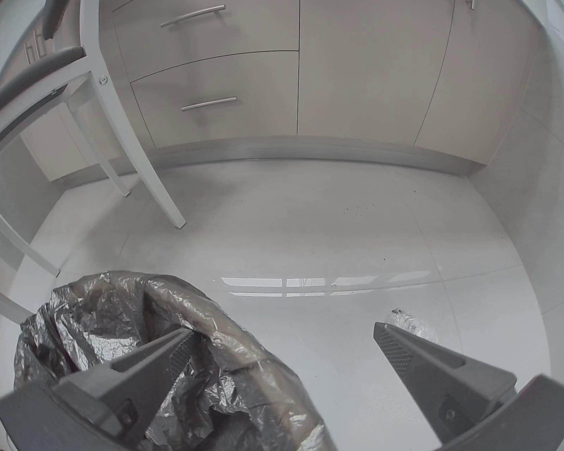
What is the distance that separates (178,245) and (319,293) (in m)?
0.333

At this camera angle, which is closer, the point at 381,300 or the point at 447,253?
the point at 381,300

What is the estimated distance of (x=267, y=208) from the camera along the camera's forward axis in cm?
46.4

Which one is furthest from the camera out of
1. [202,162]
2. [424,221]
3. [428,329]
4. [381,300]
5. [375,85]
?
[202,162]

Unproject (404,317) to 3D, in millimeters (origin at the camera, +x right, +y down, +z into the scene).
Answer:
(207, 153, 251)

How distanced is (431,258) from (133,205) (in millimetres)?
869

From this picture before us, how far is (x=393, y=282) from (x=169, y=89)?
28.00 inches

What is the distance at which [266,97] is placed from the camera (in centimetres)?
41.4

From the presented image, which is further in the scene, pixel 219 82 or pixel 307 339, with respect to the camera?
pixel 219 82

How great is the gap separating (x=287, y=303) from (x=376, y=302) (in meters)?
0.173

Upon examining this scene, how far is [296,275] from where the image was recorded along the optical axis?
13.75 inches

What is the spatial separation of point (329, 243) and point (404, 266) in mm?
179

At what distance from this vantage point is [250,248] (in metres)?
0.391

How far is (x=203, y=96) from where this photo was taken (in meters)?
0.401

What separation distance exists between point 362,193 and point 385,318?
0.344 meters

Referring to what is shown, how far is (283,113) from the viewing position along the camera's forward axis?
0.448m

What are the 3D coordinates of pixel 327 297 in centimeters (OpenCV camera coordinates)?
(8.5, 13.3, 32.0)

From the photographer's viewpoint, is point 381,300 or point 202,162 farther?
point 202,162

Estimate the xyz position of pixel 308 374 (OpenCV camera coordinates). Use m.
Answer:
(0.043, 0.235, 0.236)

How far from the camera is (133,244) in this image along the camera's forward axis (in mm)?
400

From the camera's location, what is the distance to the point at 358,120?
0.451 meters

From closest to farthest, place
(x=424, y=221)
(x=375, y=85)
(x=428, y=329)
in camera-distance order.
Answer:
(x=428, y=329) → (x=375, y=85) → (x=424, y=221)

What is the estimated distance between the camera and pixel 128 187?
1.845 ft
